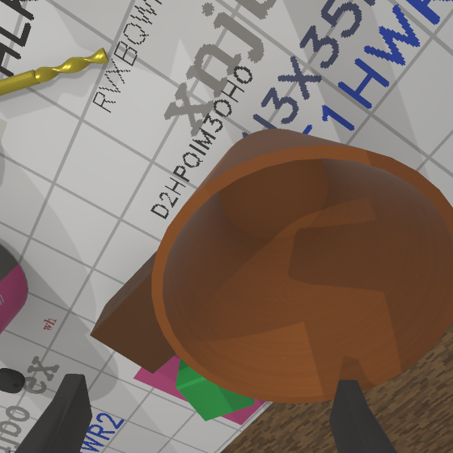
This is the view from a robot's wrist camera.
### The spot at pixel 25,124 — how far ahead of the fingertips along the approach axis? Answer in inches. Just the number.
3.9

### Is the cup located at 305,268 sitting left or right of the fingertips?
right

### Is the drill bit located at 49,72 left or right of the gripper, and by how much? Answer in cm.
7.0 left

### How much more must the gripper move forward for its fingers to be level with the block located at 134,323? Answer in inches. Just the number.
2.8

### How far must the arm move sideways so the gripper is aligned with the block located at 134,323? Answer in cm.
4.3 left

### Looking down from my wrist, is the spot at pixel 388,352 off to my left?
no

